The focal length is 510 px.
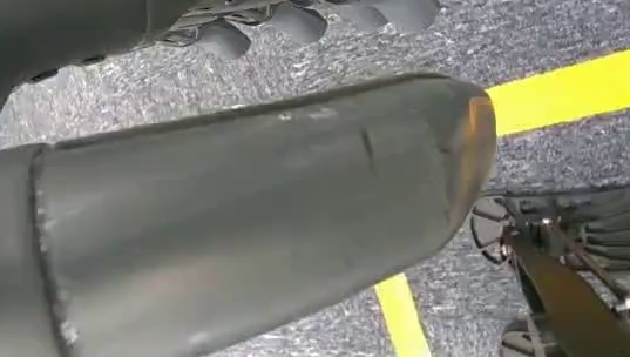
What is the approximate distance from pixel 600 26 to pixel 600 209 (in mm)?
199

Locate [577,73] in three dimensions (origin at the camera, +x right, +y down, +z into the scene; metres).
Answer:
(0.286, -0.114, 0.543)

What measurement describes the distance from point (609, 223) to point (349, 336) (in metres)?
0.46

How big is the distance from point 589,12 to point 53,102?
41.63 inches

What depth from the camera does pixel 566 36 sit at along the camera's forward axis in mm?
538

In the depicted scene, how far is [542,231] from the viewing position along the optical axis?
57.4 centimetres

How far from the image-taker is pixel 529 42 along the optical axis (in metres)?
0.56

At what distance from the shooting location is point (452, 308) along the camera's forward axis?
73.0cm

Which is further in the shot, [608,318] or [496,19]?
[496,19]

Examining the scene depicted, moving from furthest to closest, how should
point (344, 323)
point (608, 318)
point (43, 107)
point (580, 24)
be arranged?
point (43, 107) → point (344, 323) → point (580, 24) → point (608, 318)

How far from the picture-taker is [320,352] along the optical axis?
90.9 cm

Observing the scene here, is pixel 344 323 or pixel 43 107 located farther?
pixel 43 107

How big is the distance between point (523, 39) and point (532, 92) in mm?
61

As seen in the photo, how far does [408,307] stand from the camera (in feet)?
2.54

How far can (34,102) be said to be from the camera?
115.5cm

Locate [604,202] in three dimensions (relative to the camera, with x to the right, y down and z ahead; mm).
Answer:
(320, 26, 559)

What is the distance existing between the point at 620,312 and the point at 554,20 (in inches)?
12.39

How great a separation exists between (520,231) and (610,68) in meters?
0.20

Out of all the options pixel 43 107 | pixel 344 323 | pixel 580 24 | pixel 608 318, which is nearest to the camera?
pixel 608 318

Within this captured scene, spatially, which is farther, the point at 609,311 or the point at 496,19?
the point at 496,19

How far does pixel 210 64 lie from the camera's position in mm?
828

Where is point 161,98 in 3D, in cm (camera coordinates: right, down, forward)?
(-28.2, -14.8, 91.9)

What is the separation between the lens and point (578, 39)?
532mm
